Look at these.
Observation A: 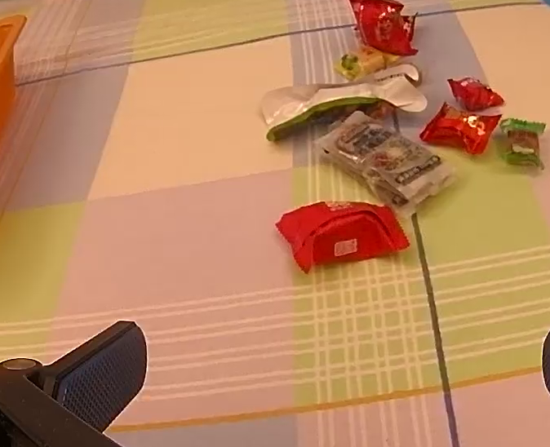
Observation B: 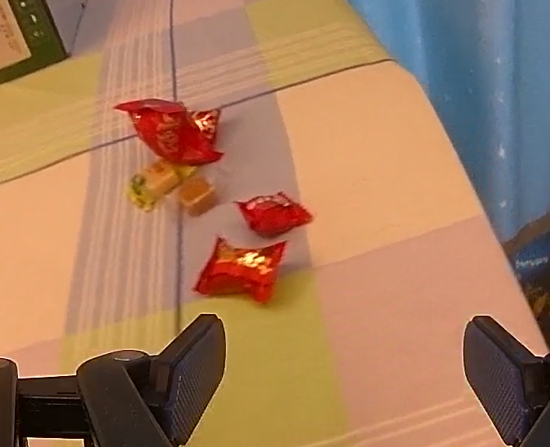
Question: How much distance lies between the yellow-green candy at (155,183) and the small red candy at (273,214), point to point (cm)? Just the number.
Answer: 9.7

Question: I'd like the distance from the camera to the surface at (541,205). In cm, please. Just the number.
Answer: 112.4

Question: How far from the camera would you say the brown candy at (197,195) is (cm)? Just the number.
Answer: 37.5

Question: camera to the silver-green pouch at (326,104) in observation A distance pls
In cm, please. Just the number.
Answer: 40.7

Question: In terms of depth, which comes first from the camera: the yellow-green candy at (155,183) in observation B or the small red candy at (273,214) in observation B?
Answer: small red candy

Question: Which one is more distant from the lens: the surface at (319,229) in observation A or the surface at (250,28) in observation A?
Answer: surface at (250,28) in observation A

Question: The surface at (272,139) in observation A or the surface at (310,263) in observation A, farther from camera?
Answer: surface at (272,139) in observation A

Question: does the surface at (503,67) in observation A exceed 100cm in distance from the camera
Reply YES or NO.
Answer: NO

